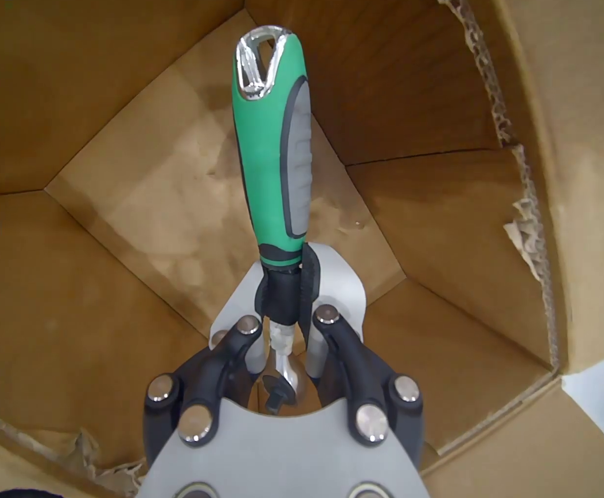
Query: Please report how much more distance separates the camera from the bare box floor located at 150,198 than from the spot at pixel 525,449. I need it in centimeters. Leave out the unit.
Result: 7.1
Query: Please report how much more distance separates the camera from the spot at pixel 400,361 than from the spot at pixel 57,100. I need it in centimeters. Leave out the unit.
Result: 8.1
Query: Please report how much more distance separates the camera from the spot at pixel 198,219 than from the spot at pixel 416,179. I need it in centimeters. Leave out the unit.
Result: 7.4
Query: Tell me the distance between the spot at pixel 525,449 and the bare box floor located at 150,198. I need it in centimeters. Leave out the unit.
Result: 31.7
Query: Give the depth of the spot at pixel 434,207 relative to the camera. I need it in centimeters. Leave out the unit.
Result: 14.1
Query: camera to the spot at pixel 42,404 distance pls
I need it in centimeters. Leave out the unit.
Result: 9.9
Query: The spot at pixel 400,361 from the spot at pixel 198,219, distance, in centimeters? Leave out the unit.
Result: 21.6
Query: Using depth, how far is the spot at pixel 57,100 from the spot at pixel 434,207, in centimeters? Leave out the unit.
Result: 22.7
